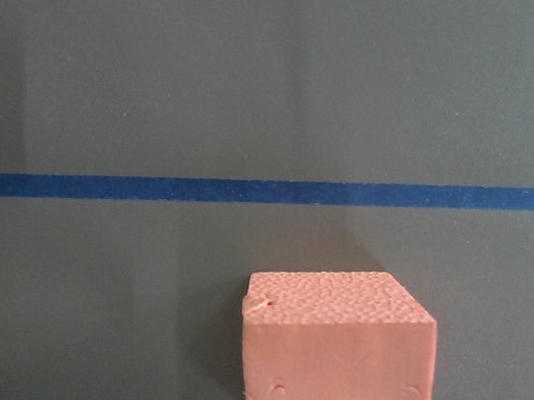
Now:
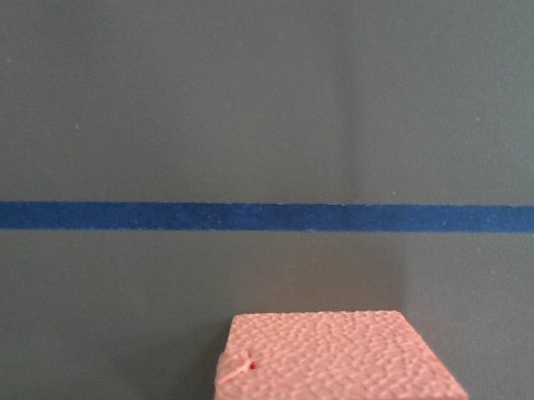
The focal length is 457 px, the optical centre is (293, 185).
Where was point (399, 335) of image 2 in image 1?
[387, 287]
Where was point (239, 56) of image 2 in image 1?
[259, 58]
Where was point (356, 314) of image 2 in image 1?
[353, 273]
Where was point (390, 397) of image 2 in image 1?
[377, 322]
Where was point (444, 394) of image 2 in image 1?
[418, 321]
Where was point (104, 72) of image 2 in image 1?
[148, 69]
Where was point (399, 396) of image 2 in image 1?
[384, 321]
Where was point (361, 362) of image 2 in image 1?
[356, 302]
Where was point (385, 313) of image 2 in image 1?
[376, 273]
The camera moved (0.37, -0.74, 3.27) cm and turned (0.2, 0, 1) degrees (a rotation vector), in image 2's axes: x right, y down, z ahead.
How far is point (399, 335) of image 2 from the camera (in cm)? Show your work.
In image 1: (387, 287)
Lens distortion: small
With the camera's turn undone = (387, 287) rotated by (-0.2, 0, -1) degrees = (389, 287)
Parallax in y = 287 - 335 = -48 px
Pixels from centre = 287 - 185 = 102 px
Depth = (focal length * move down - pixels from centre * move ahead) / parallax = (457 * (-0.74) - 102 * 3.27) / (-48) = (-338.18 - 333.54) / (-48) = -671.72 / (-48) = 14.0 cm
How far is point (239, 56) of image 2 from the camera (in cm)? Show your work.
In image 1: (259, 58)
Lens distortion: small
With the camera's turn undone = (259, 58) rotated by (-0.2, 0, -1) degrees = (257, 60)
Parallax in x = 257 - 239 = 18 px
Pixels from centre = 257 - 293 = -36 px
Depth = (focal length * move right - pixels from centre * move ahead) / parallax = (457 * 0.37 - (-36) * 3.27) / 18 = (169.09 - (-117.72)) / 18 = 286.81 / 18 = 15.9 cm
